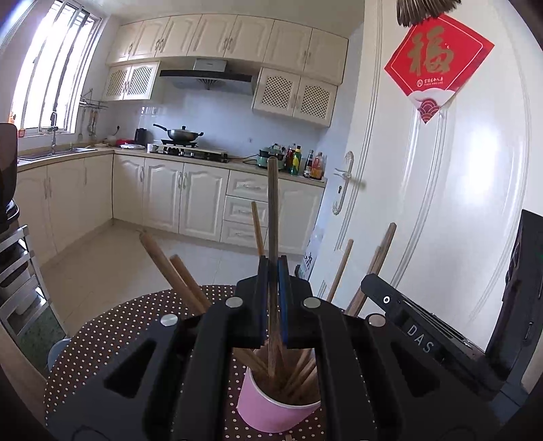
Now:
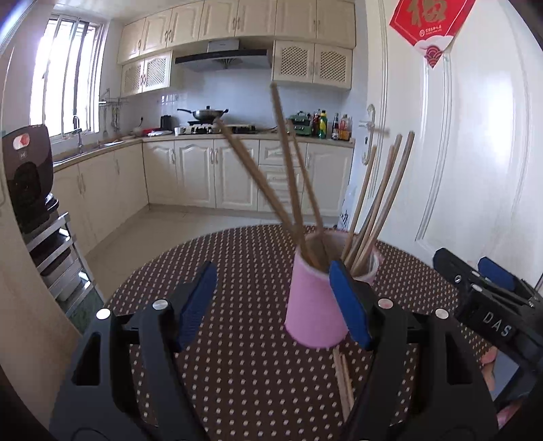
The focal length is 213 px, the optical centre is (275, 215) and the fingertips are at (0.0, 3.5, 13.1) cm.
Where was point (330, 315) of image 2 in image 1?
[282, 420]
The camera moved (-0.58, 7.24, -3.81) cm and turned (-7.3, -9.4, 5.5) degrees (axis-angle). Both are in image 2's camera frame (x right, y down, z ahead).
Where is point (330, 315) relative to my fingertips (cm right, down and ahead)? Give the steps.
Same point in image 1: (282, 420)
Lens distortion: too large to triangulate
Depth by eye ≈ 18.2 cm
Right of the camera ≈ 5.3 cm
Down from the camera ≈ 9.5 cm
From the fingertips = (right, down, depth) - fingertips = (5.3, 9.5, 18.2) - (0.0, 3.5, 13.1) = (5.3, 6.0, 5.1) cm
Between the fingers? no
